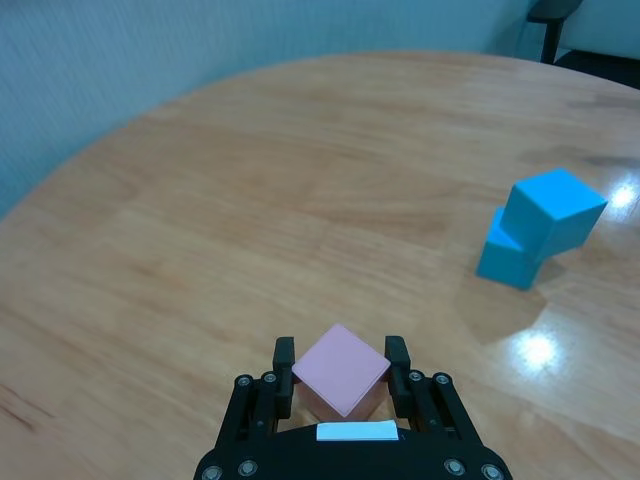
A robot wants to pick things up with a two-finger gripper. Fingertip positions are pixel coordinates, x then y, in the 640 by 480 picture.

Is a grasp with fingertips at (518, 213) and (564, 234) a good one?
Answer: No

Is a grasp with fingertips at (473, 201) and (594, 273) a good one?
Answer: Yes

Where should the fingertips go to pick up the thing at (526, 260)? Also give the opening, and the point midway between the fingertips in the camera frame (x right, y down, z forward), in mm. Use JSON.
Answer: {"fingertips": [[470, 216], [607, 257]], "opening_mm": 69, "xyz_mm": [119, -5, 211]}

